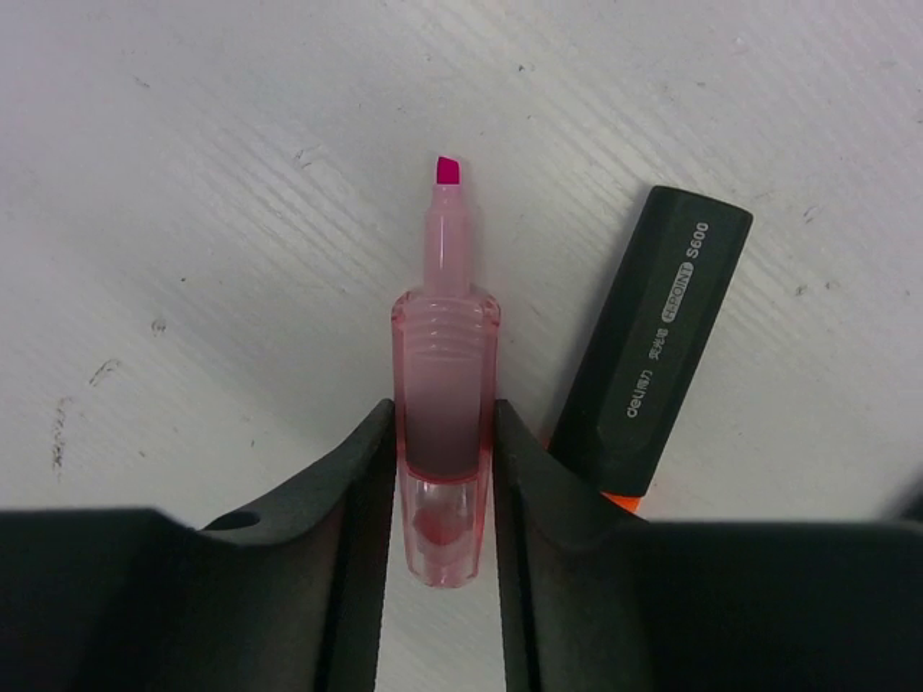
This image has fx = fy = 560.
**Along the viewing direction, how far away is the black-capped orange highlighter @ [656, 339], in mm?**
I'd say 129 millimeters.

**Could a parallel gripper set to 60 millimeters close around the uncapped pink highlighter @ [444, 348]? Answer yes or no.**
Yes

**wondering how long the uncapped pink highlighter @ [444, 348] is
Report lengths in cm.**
That's around 11.3 centimeters.

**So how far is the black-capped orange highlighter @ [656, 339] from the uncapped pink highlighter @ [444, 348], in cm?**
Close to 4.9 centimeters.

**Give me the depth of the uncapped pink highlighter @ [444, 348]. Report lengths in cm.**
13.4 centimeters, roughly.

